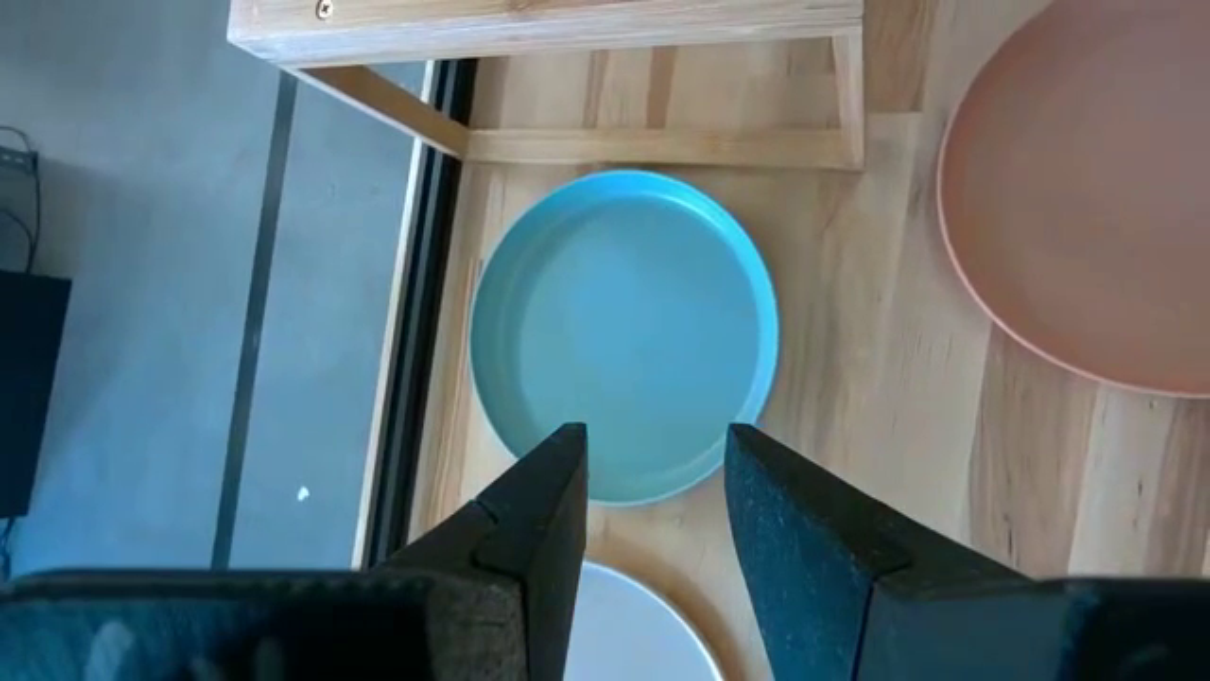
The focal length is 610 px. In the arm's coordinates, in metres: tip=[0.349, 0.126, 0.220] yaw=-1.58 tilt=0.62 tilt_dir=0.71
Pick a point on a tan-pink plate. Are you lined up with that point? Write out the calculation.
Tan-pink plate: at (1072, 173)
Going straight down, the gripper lands at: (820, 426)
Error right in the picture ≈ 0.115 m
Error up in the picture ≈ 0.115 m
Picture right, in the arm's axes = (cos(yaw), sin(yaw)) = (cos(-1.58), sin(-1.58)) = (-0.009, -1.000)
Picture up, in the arm's axes = (-sin(yaw), cos(yaw)) = (1.000, -0.009)
Move = error right * picture right + error up * picture up = 0.115 * (-0.009, -1.000) + 0.115 * (1.000, -0.009) = (0.114, -0.116) m
New position = tip + move = (0.349, 0.126) + (0.114, -0.116) = (0.463, 0.010) m
Length of the move = sqrt(0.114^2 + (-0.116)^2) = 0.163 m
Lined up (within 0.02 m)? 0.163 >= 0.02, so no
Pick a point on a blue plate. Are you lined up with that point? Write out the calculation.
Blue plate: at (624, 314)
Going straight down, the gripper lands at: (820, 426)
Error right in the picture ≈ -0.107 m
Error up in the picture ≈ 0.065 m
Picture right, in the arm's axes = (cos(yaw), sin(yaw)) = (cos(-1.58), sin(-1.58)) = (-0.009, -1.000)
Picture up, in the arm's axes = (-sin(yaw), cos(yaw)) = (1.000, -0.009)
Move = error right * picture right + error up * picture up = -0.107 * (-0.009, -1.000) + 0.065 * (1.000, -0.009) = (0.066, 0.106) m
New position = tip + move = (0.349, 0.126) + (0.066, 0.106) = (0.415, 0.232) m
Length of the move = sqrt(0.066^2 + 0.106^2) = 0.125 m
Lined up (within 0.02 m)? 0.125 >= 0.02, so no
